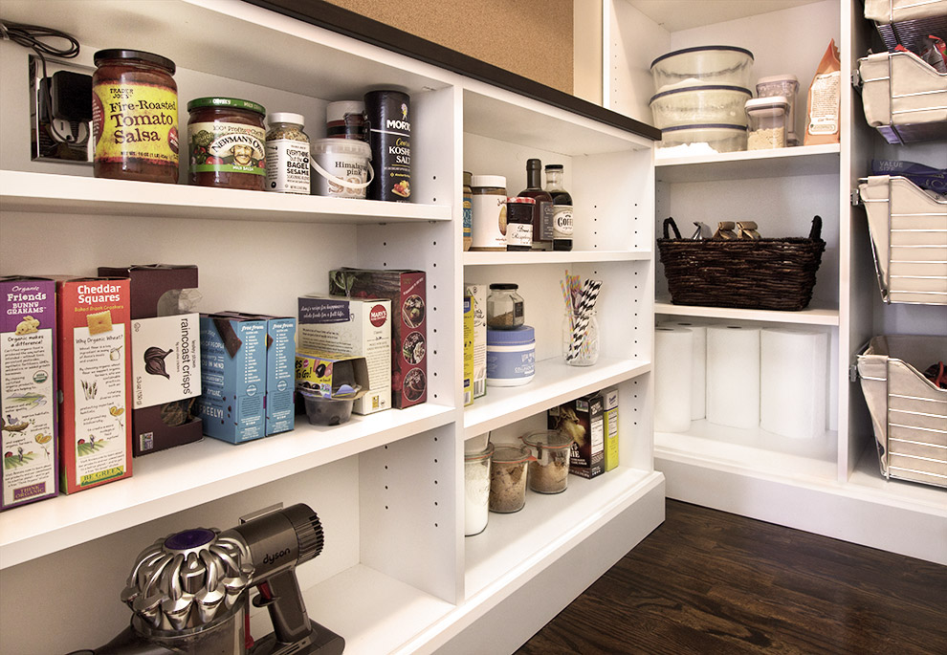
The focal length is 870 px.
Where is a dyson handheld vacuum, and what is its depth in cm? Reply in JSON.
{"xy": [217, 590], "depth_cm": 92.9}
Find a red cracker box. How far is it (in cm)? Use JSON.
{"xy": [95, 381], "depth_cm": 91.3}
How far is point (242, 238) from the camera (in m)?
1.201
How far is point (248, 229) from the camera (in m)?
1.208
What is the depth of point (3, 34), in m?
0.950
